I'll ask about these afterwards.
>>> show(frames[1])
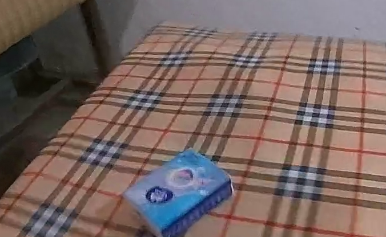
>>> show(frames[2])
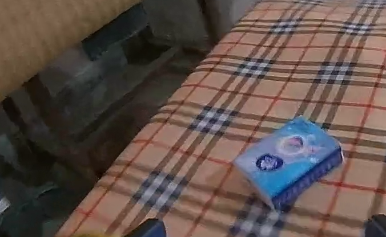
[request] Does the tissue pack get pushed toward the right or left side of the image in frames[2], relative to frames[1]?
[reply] right
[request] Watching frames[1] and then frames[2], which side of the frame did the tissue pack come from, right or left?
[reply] left
